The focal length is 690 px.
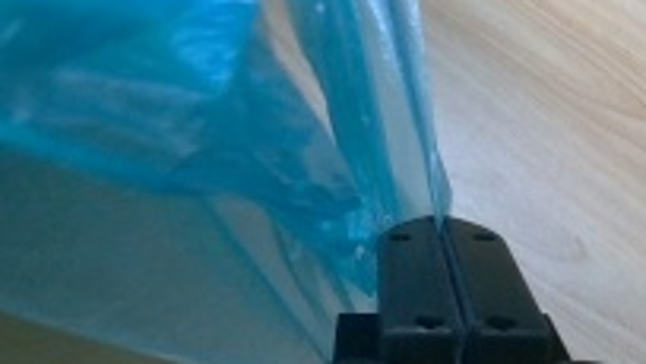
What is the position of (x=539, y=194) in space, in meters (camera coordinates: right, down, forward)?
(0.082, 0.005, 0.257)

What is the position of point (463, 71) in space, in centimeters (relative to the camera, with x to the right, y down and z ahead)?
(5.9, -4.6, 28.9)

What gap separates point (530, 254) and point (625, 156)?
55mm

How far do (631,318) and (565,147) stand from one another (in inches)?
2.80

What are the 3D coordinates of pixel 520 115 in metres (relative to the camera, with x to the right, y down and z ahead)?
(0.079, -0.026, 0.274)

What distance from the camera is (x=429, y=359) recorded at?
7.8 cm

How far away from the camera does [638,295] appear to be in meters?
0.233

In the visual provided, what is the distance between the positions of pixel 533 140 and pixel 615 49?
0.182 ft

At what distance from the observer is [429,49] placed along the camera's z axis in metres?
0.296

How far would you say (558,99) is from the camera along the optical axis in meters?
0.275

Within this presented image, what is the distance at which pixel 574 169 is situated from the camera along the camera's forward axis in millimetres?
260

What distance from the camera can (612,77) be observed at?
10.86 inches

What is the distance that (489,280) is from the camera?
0.295 ft

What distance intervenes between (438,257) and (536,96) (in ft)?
0.643

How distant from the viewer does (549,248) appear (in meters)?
0.247

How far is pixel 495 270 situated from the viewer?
93mm
